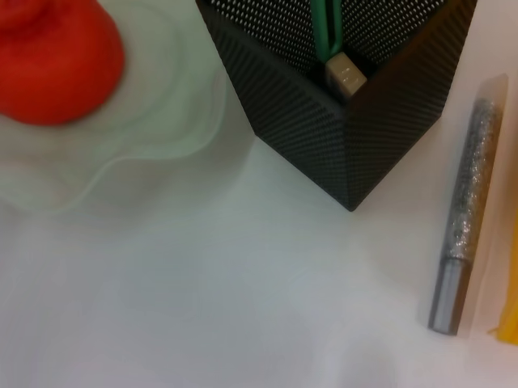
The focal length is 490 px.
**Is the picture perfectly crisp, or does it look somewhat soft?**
It looks somewhat soft, without crisp fine detail.

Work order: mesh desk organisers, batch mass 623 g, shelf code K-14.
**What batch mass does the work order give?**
623 g

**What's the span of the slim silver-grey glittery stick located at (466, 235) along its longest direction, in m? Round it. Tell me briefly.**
About 0.13 meters.

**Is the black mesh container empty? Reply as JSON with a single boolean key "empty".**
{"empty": false}

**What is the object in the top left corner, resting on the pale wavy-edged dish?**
A rounded red object

